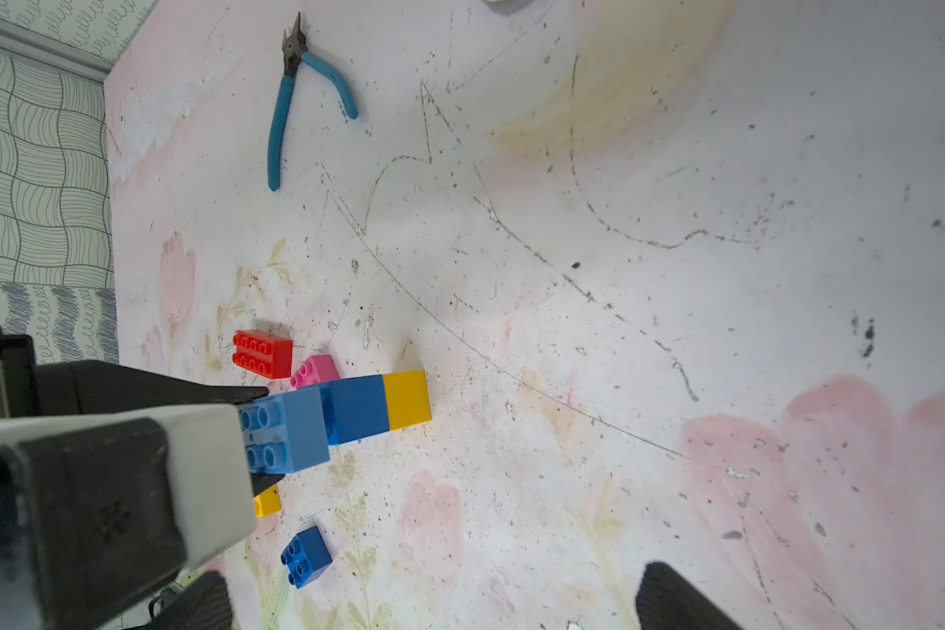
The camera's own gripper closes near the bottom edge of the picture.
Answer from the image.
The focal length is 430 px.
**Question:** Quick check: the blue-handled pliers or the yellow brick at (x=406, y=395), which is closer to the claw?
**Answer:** the yellow brick

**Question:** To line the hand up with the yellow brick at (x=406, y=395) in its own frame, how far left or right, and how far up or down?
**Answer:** 1.5 cm to the left / 5.3 cm down

